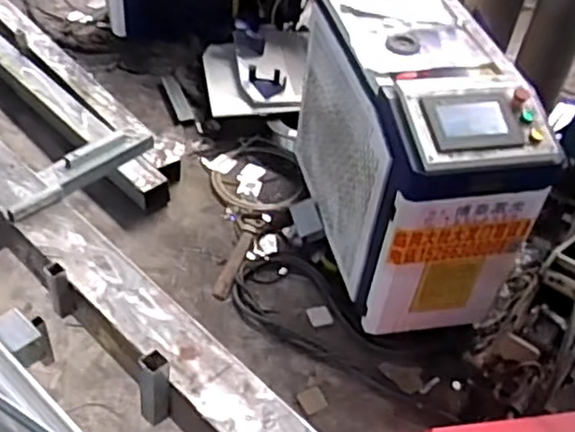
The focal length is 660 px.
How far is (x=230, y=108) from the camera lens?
239.5 centimetres

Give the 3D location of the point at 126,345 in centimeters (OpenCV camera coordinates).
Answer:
(-24.0, 19.3, 96.0)

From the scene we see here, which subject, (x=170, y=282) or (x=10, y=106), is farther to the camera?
(x=10, y=106)

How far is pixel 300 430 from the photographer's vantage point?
86.0 cm

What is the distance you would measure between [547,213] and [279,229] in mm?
1000

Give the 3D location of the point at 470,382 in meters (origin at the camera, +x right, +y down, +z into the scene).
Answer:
(0.466, 0.424, 1.655)

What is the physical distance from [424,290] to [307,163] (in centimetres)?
63.0

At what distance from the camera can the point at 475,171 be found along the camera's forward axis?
1436 mm

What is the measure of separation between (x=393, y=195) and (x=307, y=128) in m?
0.66

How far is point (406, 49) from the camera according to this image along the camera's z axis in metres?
1.65

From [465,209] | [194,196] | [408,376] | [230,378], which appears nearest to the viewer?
[230,378]

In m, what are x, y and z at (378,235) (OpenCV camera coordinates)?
(0.227, 0.048, 1.639)

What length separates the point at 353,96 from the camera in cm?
167.2

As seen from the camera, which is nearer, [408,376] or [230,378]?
[230,378]

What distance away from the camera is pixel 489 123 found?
4.705 ft

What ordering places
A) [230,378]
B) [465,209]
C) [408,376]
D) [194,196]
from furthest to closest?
[194,196] → [408,376] → [465,209] → [230,378]

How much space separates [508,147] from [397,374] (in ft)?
2.37

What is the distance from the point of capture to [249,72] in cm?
249.5

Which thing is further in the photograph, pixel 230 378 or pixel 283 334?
pixel 283 334

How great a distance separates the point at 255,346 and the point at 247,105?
3.219 feet

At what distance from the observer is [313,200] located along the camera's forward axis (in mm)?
2086

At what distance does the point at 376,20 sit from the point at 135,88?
1.17 m

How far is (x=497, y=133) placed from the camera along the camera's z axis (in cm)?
141.6
